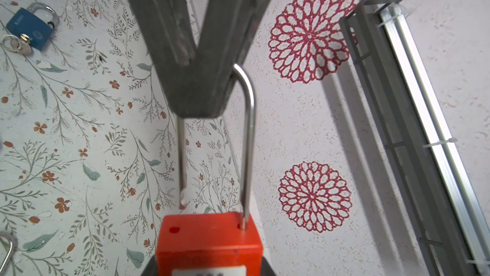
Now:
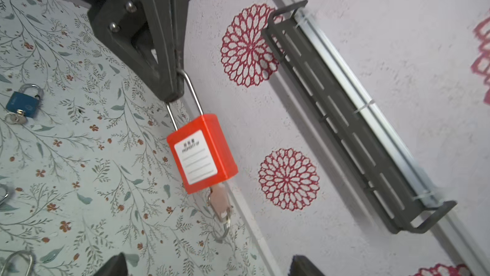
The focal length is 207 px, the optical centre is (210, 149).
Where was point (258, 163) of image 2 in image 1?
[283, 170]
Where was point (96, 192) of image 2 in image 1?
[106, 167]
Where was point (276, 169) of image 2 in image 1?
[302, 182]
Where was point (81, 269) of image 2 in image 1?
[74, 264]
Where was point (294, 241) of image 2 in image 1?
[302, 262]
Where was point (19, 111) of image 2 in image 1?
[24, 36]
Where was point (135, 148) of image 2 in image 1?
[156, 121]
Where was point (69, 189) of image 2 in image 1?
[74, 157]
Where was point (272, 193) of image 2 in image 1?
[290, 206]
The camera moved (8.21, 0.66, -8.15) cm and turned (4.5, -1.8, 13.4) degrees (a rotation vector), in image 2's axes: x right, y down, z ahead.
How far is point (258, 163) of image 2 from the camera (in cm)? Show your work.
Match in image 1: (283, 170)
Lens distortion: small
Without the rotation = (283, 170) rotated by (-4.5, 1.8, -13.4) degrees = (296, 168)
Shift in x = 296 - 258 = 38 px
Pixels from centre = 296 - 210 = 86 px
Depth = (focal length · move right - pixels from centre · move ahead) / shift = (207 · 8.21 - 86 · (-8.15)) / 38 = (1699.47 - (-700.9)) / 38 = 2400.37 / 38 = 63.2 cm
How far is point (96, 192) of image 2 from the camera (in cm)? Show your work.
Match in image 1: (106, 167)
Lens distortion: small
Without the rotation = (106, 167) rotated by (-4.5, 1.8, -13.4) degrees = (121, 206)
Shift in x = 121 - 96 = 25 px
Pixels from centre = 121 - 210 = -89 px
Depth = (focal length · move right - pixels from centre · move ahead) / shift = (207 · 8.21 - (-89) · (-8.15)) / 25 = (1699.47 - 725.35) / 25 = 974.12 / 25 = 39.0 cm
